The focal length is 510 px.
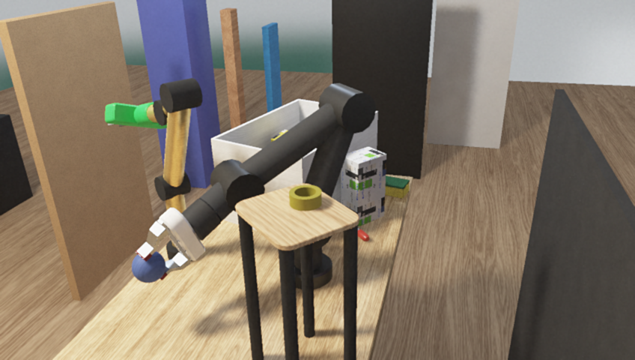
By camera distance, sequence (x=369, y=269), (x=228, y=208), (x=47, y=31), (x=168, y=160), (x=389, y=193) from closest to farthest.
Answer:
(x=228, y=208)
(x=168, y=160)
(x=369, y=269)
(x=389, y=193)
(x=47, y=31)

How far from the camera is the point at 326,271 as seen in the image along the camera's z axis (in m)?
1.049

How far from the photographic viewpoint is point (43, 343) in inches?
78.79

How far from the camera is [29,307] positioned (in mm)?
2207

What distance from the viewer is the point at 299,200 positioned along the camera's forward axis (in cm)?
72.6

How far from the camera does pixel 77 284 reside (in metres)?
2.201

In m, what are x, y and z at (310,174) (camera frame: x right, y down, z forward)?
(-0.014, -0.011, 0.999)

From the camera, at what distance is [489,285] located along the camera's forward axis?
227.4 centimetres

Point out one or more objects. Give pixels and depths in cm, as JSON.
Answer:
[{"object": "sponge", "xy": [396, 187], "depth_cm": 139.9}, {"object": "box", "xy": [364, 184], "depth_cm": 123.3}, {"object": "ball", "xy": [149, 268], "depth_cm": 86.4}]

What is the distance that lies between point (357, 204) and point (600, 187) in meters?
0.541

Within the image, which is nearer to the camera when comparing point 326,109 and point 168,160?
point 326,109

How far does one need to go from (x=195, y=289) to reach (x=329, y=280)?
27.9 cm

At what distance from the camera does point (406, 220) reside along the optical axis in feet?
9.213

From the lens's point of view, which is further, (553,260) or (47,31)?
(47,31)

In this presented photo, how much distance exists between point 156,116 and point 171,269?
34.3 centimetres

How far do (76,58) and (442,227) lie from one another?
1.922 meters

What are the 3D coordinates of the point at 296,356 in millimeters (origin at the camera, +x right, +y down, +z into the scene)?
(-31, 252, 734)

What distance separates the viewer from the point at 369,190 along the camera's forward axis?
1252mm
